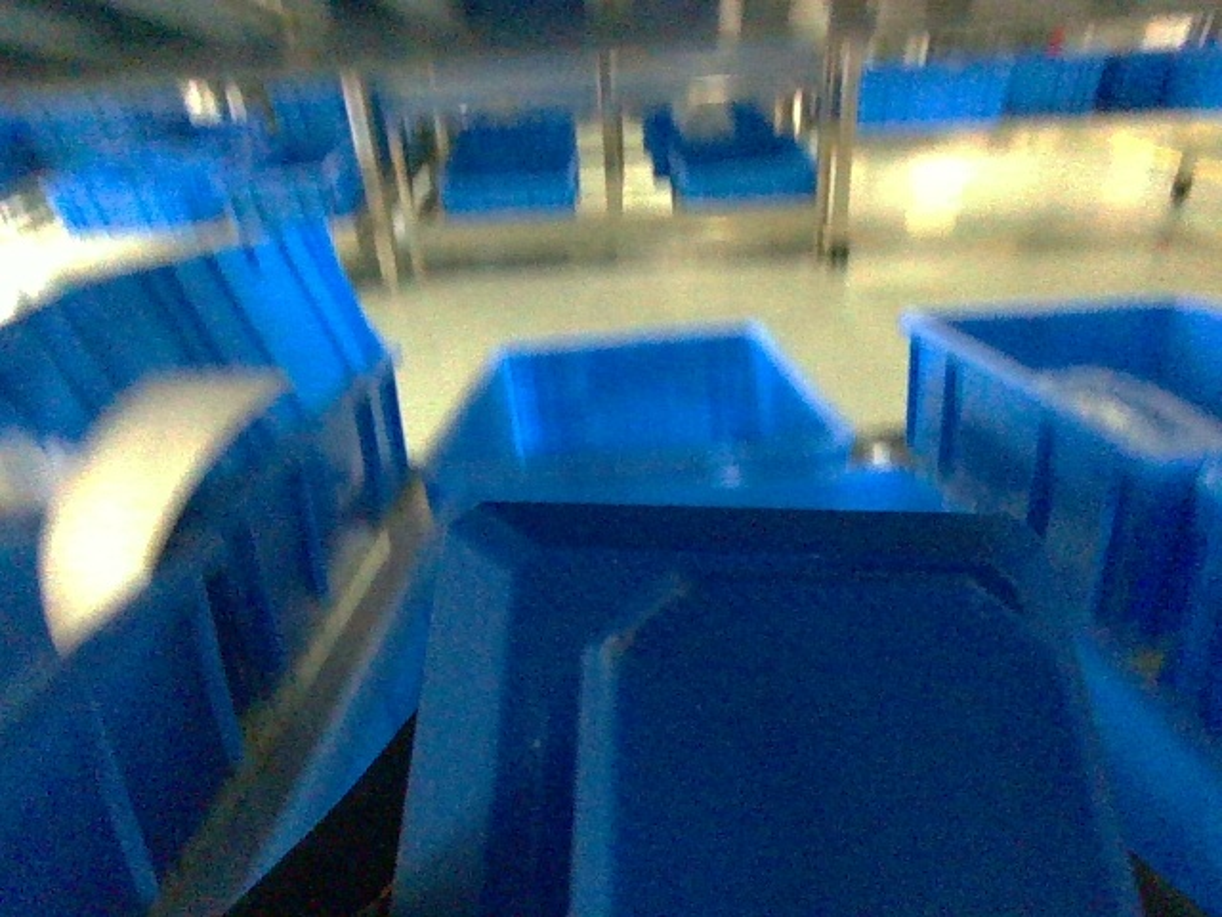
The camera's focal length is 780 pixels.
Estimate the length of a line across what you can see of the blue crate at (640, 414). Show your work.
Actual span: about 31.6 cm
Opposite edges: (446, 432), (822, 399)
Span in pixels = sqrt((822 - 446)^2 + (432 - 399)^2) = 377 px
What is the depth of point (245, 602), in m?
0.514
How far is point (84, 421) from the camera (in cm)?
49.9
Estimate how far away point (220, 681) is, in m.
0.464
